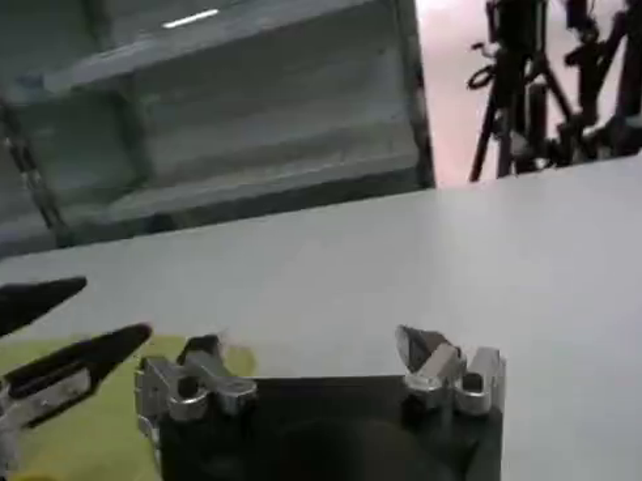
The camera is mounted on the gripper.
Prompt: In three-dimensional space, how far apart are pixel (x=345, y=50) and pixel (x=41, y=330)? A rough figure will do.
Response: approx. 110 cm

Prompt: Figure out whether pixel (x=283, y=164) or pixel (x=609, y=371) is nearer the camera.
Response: pixel (x=609, y=371)

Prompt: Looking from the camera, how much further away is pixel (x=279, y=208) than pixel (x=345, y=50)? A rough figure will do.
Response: approx. 19 cm

